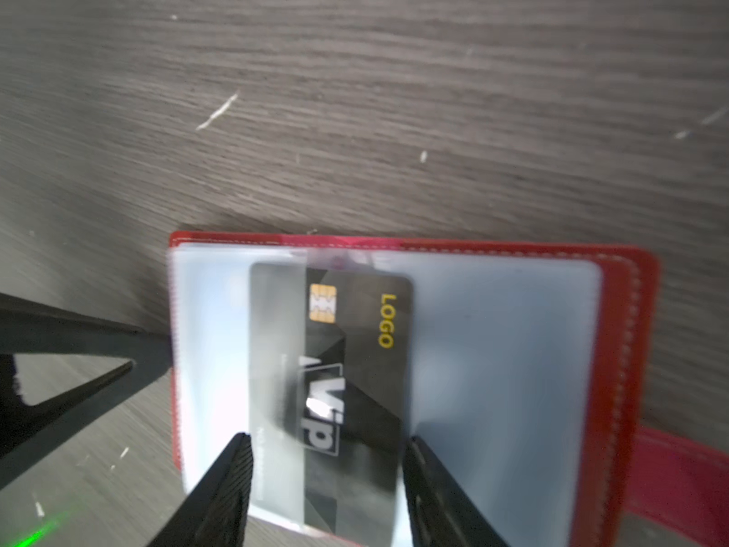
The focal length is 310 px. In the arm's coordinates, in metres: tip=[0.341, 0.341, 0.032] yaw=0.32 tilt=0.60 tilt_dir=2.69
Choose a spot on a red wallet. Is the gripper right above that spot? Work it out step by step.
Red wallet: at (619, 379)
Spot straight below the gripper: (340, 445)
Offset right in the image ≈ 0.070 m
Offset up in the image ≈ 0.030 m
Image right, in the arm's axes = (cos(yaw), sin(yaw)) = (cos(0.32), sin(0.32)) = (0.949, 0.315)
Image up, in the arm's axes = (-sin(yaw), cos(yaw)) = (-0.315, 0.949)
Move = offset right * image right + offset up * image up = 0.070 * (0.949, 0.315) + 0.030 * (-0.315, 0.949) = (0.057, 0.051) m
Target = tip + move = (0.341, 0.341) + (0.057, 0.051) = (0.398, 0.392) m
Distance to move = sqrt(0.057^2 + 0.051^2) = 0.076 m
Lined up (within 0.02 m)? 0.076 >= 0.02, so no
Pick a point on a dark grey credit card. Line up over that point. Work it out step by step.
Dark grey credit card: at (359, 340)
Spot straight below the gripper: (340, 445)
Offset right in the image ≈ 0.007 m
Offset up in the image ≈ 0.033 m
Image right, in the arm's axes = (cos(yaw), sin(yaw)) = (cos(0.32), sin(0.32)) = (0.949, 0.315)
Image up, in the arm's axes = (-sin(yaw), cos(yaw)) = (-0.315, 0.949)
Move = offset right * image right + offset up * image up = 0.007 * (0.949, 0.315) + 0.033 * (-0.315, 0.949) = (-0.004, 0.034) m
Target = tip + move = (0.341, 0.341) + (-0.004, 0.034) = (0.337, 0.375) m
Distance to move = sqrt((-0.004)^2 + 0.034^2) = 0.034 m
Already lined up (within 0.02 m)? 0.034 >= 0.02, so no
